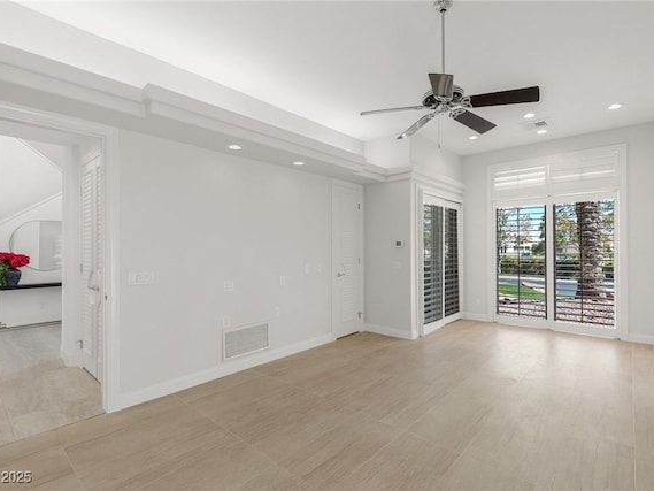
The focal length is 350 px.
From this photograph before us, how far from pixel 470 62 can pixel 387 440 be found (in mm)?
3336

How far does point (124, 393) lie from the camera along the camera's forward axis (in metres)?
3.08

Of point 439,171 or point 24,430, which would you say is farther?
point 439,171

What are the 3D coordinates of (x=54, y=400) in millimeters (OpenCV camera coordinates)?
(-2490, 1421, 3224)

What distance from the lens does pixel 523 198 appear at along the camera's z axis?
5865 millimetres

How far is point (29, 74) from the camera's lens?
2297mm

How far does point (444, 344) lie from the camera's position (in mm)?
4885

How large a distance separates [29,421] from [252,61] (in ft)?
11.8

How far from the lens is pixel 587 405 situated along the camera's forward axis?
298 centimetres

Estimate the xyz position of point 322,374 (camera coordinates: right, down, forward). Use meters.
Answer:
(-0.05, 1.42, 3.82)

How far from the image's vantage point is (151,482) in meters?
2.09

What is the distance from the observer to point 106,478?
2.13 meters

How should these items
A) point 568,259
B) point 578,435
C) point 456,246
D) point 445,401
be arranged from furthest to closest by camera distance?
point 456,246 > point 568,259 > point 445,401 > point 578,435

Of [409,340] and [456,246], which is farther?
[456,246]

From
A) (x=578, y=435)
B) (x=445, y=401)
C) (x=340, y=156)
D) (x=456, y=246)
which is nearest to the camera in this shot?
(x=578, y=435)

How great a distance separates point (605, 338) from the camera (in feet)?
16.6

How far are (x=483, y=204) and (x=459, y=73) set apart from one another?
3453 mm

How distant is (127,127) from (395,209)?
3.70m

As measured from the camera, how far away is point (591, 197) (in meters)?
5.24

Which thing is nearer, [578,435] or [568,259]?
[578,435]

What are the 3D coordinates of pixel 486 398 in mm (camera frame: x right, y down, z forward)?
(1470, 1403, 3139)

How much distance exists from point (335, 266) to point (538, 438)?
10.8 feet

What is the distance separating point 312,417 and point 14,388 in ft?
9.99
